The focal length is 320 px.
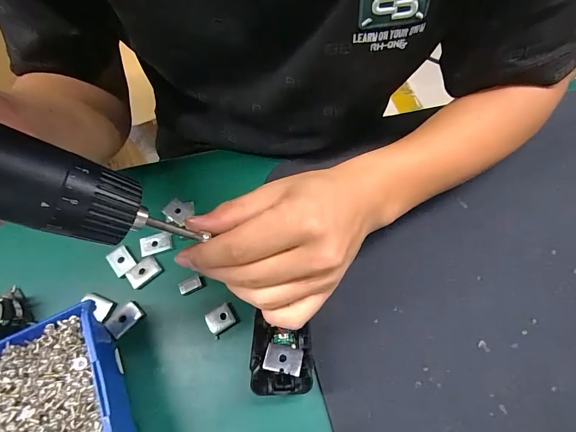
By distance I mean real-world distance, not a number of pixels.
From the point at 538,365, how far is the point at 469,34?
0.257 meters

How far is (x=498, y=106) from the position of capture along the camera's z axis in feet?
0.853

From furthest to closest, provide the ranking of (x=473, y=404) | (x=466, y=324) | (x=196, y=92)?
(x=196, y=92)
(x=466, y=324)
(x=473, y=404)

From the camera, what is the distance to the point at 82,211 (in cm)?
13.1

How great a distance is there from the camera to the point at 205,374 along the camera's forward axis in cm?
26.9

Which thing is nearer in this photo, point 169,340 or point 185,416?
point 185,416

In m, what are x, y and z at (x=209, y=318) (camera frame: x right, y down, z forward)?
(-0.068, 0.089, 0.283)

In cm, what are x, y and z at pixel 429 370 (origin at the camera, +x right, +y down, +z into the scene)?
(11.0, 12.0, 25.3)

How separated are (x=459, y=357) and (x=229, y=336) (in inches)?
7.40

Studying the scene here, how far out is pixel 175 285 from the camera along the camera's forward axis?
0.993ft

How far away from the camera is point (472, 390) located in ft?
0.807

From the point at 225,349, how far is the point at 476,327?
20.9cm

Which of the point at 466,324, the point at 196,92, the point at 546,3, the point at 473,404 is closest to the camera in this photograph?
the point at 546,3

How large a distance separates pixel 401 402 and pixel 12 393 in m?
0.279

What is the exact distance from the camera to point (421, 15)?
8.55 inches

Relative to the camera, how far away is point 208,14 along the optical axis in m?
0.226

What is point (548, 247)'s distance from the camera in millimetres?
293

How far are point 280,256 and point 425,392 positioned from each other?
0.168 metres

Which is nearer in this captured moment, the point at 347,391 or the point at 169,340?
the point at 347,391

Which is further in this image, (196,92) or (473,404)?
(196,92)

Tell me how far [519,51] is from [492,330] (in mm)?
217

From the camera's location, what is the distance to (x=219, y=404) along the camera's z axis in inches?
10.10

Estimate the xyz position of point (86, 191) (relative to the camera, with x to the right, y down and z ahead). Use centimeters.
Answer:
(-8.1, -1.0, 13.1)
